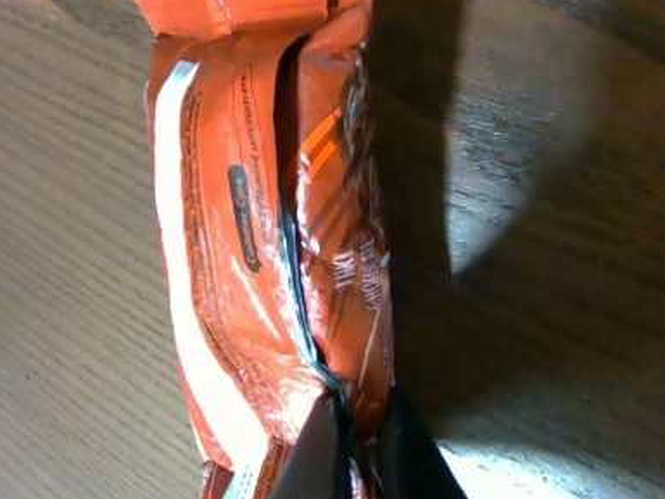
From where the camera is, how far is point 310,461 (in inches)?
2.75

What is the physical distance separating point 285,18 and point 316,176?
0.93 inches

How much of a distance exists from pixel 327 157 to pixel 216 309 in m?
0.031

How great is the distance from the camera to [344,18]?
0.077 metres

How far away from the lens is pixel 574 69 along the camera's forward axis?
7.1 centimetres

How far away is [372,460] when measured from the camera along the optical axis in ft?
0.273

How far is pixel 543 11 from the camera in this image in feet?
0.233

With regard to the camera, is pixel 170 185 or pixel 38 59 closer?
pixel 170 185

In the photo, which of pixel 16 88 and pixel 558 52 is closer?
pixel 558 52

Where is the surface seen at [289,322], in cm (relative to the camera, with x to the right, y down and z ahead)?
(-0.6, 1.0, 8.2)

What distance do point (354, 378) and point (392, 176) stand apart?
32 mm

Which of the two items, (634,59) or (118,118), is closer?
(634,59)

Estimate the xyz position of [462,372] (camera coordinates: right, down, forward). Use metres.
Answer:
(0.021, 0.020, 0.092)

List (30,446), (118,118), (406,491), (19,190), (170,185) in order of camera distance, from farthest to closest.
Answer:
(30,446) → (19,190) → (118,118) → (170,185) → (406,491)

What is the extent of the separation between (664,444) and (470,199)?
1.78 inches

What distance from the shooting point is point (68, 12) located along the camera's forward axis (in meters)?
0.112

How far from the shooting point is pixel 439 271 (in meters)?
0.089

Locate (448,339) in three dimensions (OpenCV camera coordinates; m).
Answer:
(0.019, 0.015, 0.092)

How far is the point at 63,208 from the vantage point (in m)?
0.131

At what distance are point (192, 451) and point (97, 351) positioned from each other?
34mm

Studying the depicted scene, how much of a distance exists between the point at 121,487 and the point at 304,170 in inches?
4.73

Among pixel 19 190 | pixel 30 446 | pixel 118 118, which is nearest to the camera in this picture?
pixel 118 118

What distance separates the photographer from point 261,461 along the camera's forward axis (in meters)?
0.095
